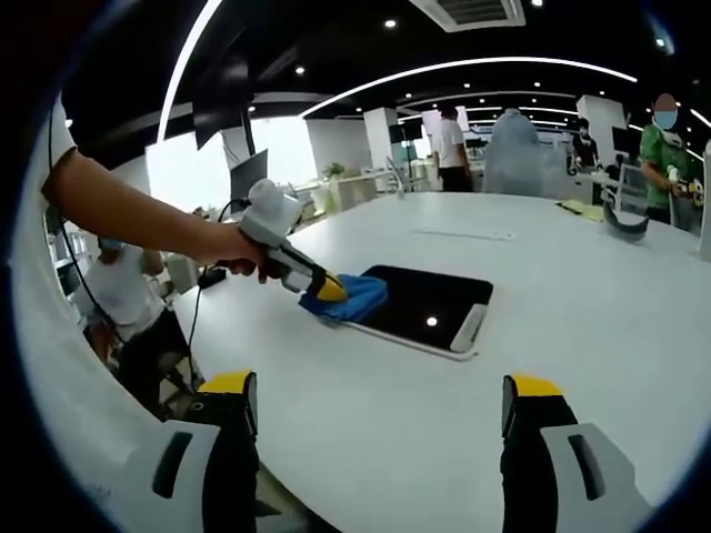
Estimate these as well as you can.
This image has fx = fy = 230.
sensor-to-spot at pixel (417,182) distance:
3.824 meters
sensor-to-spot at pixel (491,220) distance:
0.609 meters
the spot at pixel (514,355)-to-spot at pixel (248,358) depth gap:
0.073 meters
